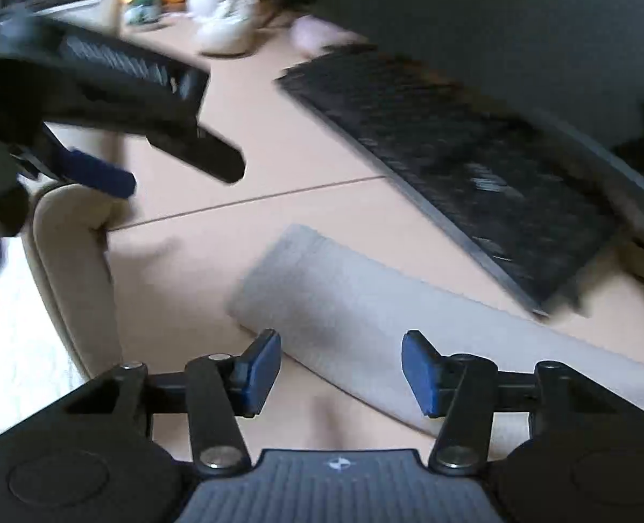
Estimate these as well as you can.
(1) Is the gap between the camera and pixel (x=249, y=400) smaller than 1.8 inches?
Solution: Nope
(2) which of pixel (x=427, y=327) and pixel (x=471, y=66) does the camera see from farther away
Solution: pixel (x=471, y=66)
(3) Depth to pixel (x=487, y=154), please. In inches, please. A rough figure will do.
Solution: 13
(4) Which one is more distant from the lens: pixel (x=279, y=411) or pixel (x=500, y=23)?
Solution: pixel (x=500, y=23)
(5) What's the z-distance of pixel (x=226, y=278) from the camera, in inches? A rough figure will do.
Solution: 10
(6) Determine the distance from pixel (x=471, y=66) to pixel (x=427, y=327). In inches, please. A rough figure will do.
Solution: 10
